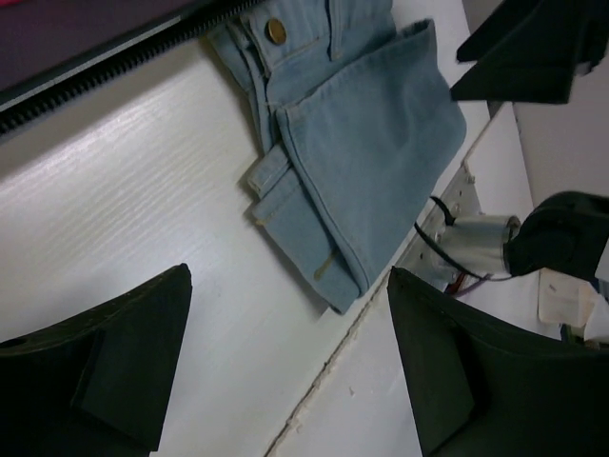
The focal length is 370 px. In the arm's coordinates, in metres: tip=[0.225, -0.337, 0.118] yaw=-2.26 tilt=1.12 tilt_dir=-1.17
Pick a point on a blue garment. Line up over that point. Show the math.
Blue garment: at (360, 126)
Where the gripper would land: (174, 266)
Offset right in the picture ≈ 0.157 m
Offset up in the picture ≈ 0.116 m
Picture right, in the arm's axes = (cos(yaw), sin(yaw)) = (cos(-2.26), sin(-2.26)) = (-0.636, -0.772)
Picture up, in the arm's axes = (-sin(yaw), cos(yaw)) = (0.772, -0.636)
Move = offset right × picture right + offset up × picture up = 0.157 × (-0.636, -0.772) + 0.116 × (0.772, -0.636) = (-0.010, -0.195) m
Target = tip + move = (0.225, -0.337) + (-0.010, -0.195) = (0.215, -0.532) m
Length of the move = √((-0.010)² + (-0.195)²) = 0.195 m
Lined up to begin with (within 0.02 m)? 0.195 ≥ 0.02, so no
